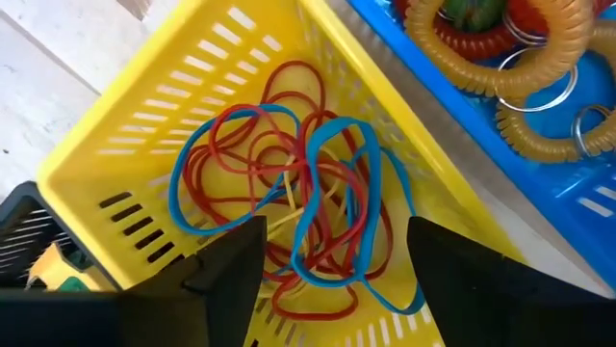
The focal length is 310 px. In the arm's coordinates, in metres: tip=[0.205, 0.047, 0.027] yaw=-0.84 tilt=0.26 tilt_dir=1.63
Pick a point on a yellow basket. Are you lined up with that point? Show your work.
Yellow basket: at (116, 145)
Going straight down, the gripper lands at: (347, 205)
Gap right in the picture: about -0.084 m
Gap up in the picture: about 0.027 m
Picture right, in the arm's axes = (cos(yaw), sin(yaw)) = (cos(-0.84), sin(-0.84)) = (0.667, -0.745)
Picture up, in the arm's axes = (-sin(yaw), cos(yaw)) = (0.745, 0.667)
Move = gap right * picture right + gap up * picture up = -0.084 * (0.667, -0.745) + 0.027 * (0.745, 0.667) = (-0.036, 0.081) m
Target = tip + move = (0.205, 0.047) + (-0.036, 0.081) = (0.169, 0.128) m
Length of the move = sqrt((-0.036)^2 + 0.081^2) = 0.089 m
Lined up (within 0.02 m)? 0.089 >= 0.02, so no
